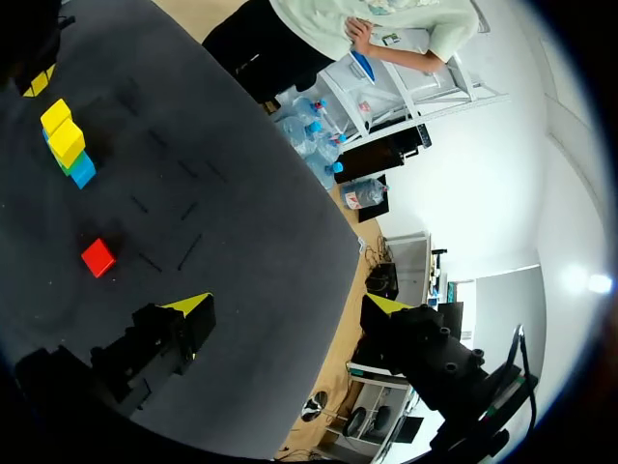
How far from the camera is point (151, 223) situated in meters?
0.21

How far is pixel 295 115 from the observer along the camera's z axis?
1.11 meters

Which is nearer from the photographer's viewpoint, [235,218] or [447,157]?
[235,218]

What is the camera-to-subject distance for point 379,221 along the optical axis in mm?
2372

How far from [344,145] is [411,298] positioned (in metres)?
2.19

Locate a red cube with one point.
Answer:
(98,257)

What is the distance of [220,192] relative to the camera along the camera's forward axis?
0.941ft

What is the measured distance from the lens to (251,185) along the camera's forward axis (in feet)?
1.08

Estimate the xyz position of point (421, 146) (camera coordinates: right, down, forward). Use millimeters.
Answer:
(1166, -726, 1523)

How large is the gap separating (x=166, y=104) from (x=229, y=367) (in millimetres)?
412

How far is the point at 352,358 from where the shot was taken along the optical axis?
156.7 centimetres

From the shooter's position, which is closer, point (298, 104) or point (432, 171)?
point (298, 104)

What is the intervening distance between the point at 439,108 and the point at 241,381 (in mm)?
1924

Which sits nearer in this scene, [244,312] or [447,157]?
[244,312]

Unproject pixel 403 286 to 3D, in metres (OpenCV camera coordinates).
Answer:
(1.521, 0.868, 2.499)

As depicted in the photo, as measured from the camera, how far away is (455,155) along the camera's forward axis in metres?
1.38

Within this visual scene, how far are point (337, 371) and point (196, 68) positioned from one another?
2.03 metres

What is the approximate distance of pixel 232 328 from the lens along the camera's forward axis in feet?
0.86
